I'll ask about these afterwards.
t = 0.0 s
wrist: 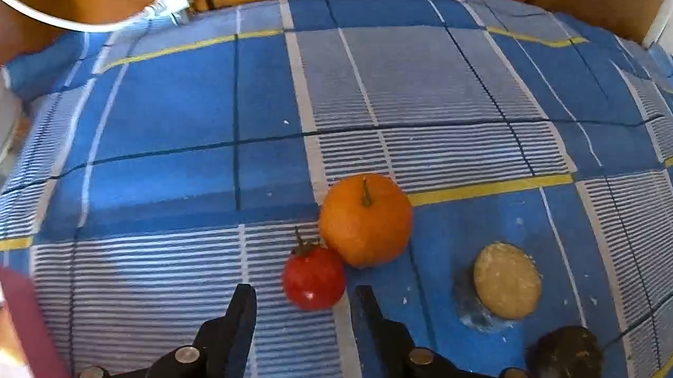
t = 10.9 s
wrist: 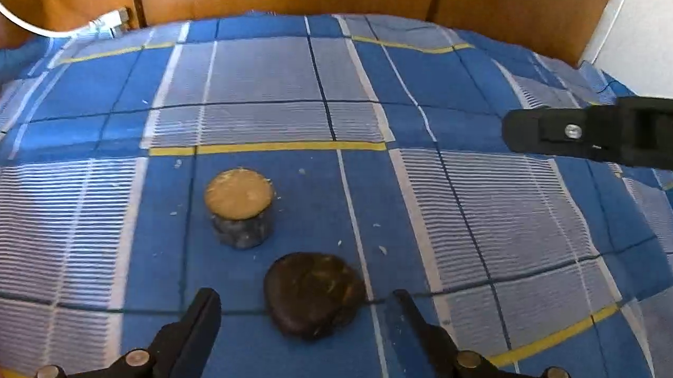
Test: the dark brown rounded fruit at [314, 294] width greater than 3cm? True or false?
true

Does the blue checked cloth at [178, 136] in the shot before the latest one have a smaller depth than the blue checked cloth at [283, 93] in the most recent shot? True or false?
true

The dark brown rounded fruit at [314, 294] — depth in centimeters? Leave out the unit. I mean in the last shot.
13.7

